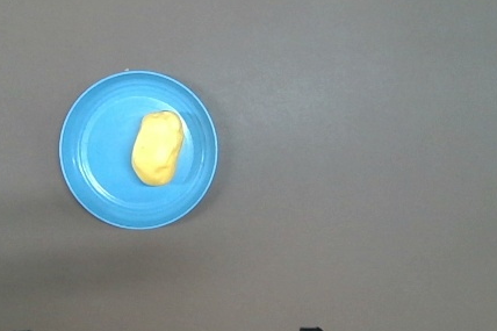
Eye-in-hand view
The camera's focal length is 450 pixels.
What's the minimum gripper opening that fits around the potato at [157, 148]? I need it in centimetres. 5.8 cm.
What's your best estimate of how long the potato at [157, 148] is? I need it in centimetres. 9.4 cm.
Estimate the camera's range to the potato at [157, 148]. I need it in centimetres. 54.9 cm.
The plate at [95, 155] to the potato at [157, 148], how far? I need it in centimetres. 8.7 cm.
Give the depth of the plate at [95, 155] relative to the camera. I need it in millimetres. 578 mm.
